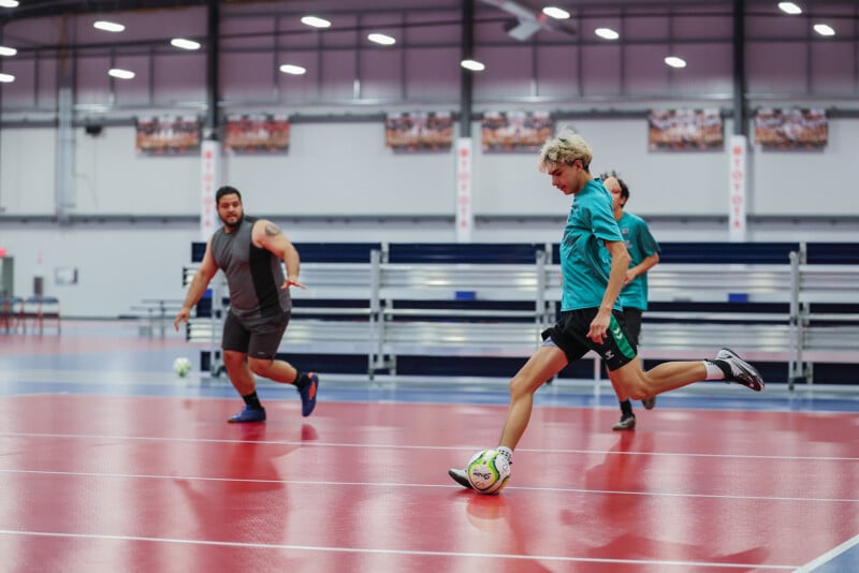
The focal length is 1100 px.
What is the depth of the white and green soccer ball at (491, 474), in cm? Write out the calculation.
Edge pixels: (488, 448), (488, 494)
Actual span ≈ 25.2 cm
Apparent span = 494 − 448 = 46 px
Distance = focal length × actual span ÷ apparent span = 1100 × 25.2 ÷ 46 = 602.6 cm
